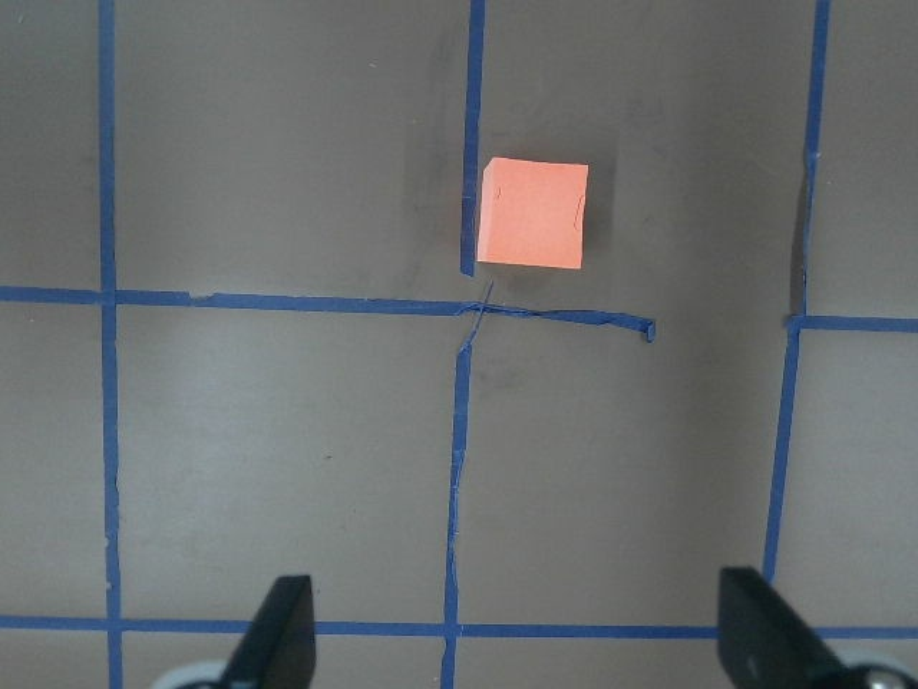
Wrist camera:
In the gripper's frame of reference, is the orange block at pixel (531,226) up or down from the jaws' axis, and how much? up: 4 inches
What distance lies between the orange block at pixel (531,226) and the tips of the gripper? 11 inches
